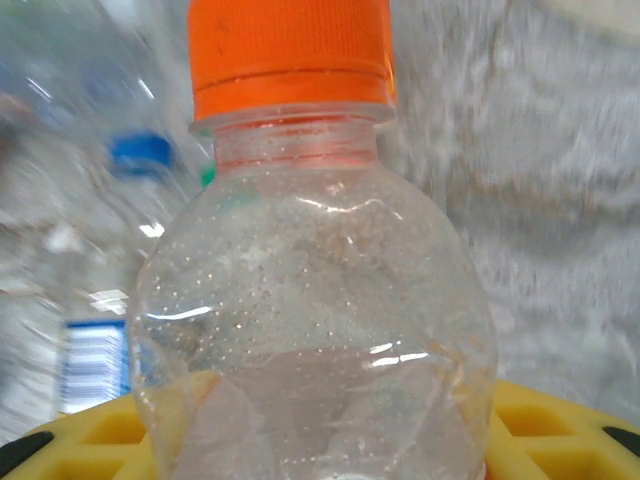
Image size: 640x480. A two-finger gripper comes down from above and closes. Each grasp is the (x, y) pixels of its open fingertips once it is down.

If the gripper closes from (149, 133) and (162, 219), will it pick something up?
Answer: Yes

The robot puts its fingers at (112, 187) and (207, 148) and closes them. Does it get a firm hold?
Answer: Yes

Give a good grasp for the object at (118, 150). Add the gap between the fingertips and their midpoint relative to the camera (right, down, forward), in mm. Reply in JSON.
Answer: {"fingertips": [[98, 190], [223, 148]], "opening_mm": 78, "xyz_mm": [-93, -41, 226]}

